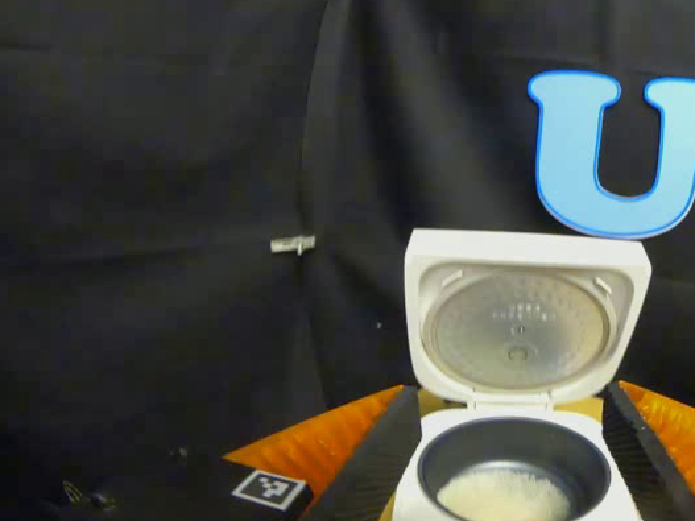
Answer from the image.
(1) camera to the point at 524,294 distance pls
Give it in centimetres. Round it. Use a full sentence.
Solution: Measured from the camera, the point at 524,294 is 37cm away.
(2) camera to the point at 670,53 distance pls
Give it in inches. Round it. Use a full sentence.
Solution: Relative to the camera, the point at 670,53 sits at a depth of 17in.
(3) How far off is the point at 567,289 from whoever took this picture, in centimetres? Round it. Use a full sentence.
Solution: From where the picture was taken, the point at 567,289 is about 36cm away.
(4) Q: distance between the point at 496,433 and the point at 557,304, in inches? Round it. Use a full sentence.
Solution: In the real scene, the point at 496,433 and the point at 557,304 are separated by 8in, point to point.
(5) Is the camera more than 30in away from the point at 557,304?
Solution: No
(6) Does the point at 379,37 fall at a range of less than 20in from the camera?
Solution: No
